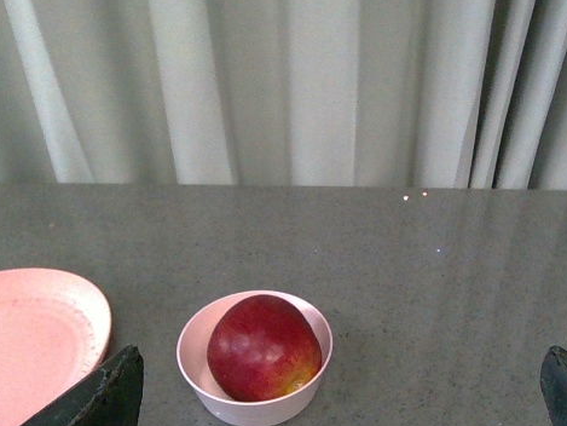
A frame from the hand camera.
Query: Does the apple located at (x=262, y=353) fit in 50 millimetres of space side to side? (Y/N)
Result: N
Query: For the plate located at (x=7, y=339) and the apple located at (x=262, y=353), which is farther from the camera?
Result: The plate, by depth.
